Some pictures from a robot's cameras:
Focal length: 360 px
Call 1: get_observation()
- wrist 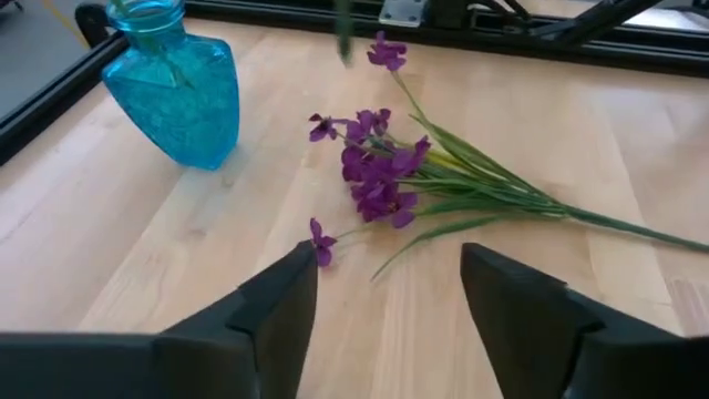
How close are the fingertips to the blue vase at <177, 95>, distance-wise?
approximately 21.0 centimeters
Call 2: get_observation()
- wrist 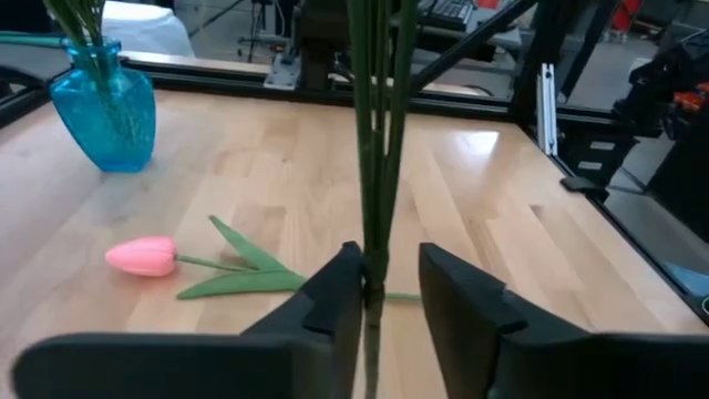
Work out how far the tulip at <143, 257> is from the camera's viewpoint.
approximately 26.4 centimeters
